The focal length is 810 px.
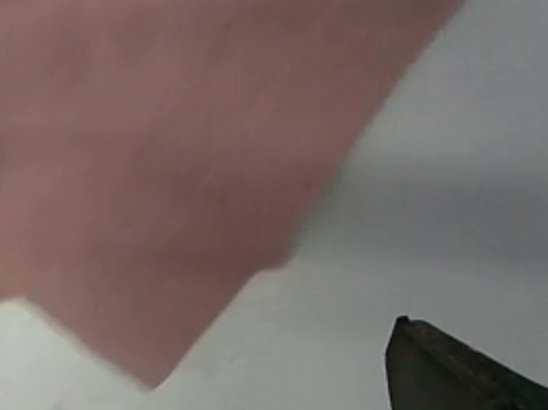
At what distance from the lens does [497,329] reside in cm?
22.1

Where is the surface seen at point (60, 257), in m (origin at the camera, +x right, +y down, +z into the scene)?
(-0.059, 0.015, 0.220)

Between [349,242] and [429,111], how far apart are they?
3.9 cm

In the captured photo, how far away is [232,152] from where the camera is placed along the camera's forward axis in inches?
8.33

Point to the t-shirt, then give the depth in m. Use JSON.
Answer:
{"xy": [37, 44], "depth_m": 0.206}

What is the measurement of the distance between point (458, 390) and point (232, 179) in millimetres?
112

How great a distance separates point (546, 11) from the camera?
0.201m

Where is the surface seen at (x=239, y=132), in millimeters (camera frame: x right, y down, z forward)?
(-9, -19, 210)

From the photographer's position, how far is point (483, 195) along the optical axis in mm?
212

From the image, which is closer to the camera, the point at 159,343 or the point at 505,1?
the point at 505,1

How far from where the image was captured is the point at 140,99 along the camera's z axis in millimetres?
209

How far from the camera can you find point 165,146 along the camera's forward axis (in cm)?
21.2

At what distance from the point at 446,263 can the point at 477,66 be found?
0.166 feet

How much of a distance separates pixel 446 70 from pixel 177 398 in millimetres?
115

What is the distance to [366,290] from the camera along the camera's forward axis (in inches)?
8.65

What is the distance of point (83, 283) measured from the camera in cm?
22.2

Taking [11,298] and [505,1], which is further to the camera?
[11,298]
